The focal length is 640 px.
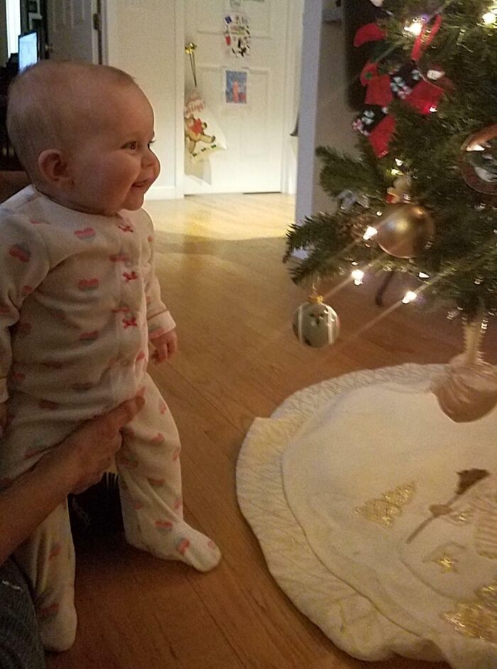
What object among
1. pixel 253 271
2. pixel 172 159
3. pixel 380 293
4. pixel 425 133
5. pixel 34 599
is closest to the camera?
pixel 34 599

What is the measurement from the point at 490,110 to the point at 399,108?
0.15m

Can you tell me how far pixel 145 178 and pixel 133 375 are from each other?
0.77 feet

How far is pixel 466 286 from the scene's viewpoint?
879 mm

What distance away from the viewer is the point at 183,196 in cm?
451

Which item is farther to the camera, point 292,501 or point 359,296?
point 359,296

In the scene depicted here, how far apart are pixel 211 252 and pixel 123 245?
2050 millimetres

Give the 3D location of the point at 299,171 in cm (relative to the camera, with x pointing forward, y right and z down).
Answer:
(248, 20, -63)

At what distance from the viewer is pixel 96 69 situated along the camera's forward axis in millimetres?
685

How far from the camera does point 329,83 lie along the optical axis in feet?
7.59

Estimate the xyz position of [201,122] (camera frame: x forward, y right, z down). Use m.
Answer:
(4.38, -0.32, -1.44)

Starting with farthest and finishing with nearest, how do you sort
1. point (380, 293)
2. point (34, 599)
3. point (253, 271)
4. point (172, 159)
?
point (172, 159), point (253, 271), point (380, 293), point (34, 599)

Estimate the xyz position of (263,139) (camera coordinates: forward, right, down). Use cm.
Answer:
(475, 11, -144)

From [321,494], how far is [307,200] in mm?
1619

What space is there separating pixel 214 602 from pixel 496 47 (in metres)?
0.79

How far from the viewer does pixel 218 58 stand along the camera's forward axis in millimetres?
4398

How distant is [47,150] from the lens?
673 mm

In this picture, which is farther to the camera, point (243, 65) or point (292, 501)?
point (243, 65)

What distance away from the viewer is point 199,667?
28.6 inches

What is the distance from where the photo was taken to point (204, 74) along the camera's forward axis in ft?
14.4

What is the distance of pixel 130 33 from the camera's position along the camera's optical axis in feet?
13.0

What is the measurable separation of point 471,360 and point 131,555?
0.60 meters
